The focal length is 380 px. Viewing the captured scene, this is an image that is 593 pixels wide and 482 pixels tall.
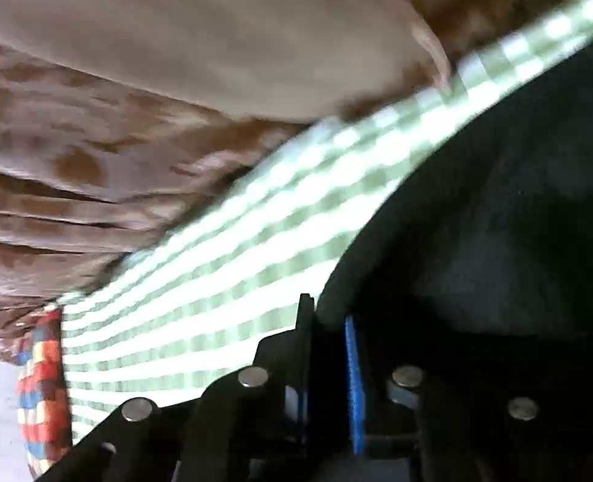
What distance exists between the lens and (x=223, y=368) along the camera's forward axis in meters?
0.249

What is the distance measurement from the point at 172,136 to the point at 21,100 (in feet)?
0.364

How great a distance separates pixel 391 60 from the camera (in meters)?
0.170

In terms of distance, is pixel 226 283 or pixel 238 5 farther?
pixel 226 283

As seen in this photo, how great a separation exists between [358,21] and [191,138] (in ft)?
0.501

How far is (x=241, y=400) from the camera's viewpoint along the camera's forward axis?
2.91 inches

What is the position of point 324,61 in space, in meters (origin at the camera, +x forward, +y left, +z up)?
(0.167, -0.013, 0.087)

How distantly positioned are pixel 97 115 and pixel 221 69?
0.093m

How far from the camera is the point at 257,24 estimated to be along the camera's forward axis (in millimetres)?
133

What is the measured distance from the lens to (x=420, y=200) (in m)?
0.124

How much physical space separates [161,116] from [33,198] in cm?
12.9

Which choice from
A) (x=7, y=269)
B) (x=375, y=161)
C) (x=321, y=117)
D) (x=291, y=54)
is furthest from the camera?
(x=7, y=269)

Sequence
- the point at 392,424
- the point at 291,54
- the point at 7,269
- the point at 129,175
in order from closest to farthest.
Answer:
the point at 392,424
the point at 291,54
the point at 129,175
the point at 7,269

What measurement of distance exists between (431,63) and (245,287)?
18.2 cm

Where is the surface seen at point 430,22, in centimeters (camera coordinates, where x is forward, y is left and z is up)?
(16.2, -6.9, 11.4)

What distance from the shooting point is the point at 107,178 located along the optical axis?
0.254 m

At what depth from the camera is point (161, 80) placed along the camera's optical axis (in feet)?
0.511

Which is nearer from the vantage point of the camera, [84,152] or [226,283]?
[84,152]

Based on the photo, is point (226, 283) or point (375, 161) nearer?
point (375, 161)

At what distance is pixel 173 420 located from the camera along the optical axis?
7.2cm

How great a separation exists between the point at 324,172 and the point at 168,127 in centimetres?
10.8

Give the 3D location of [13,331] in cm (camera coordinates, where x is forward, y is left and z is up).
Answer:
(72.9, 72.2, -24.2)

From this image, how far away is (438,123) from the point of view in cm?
17.5
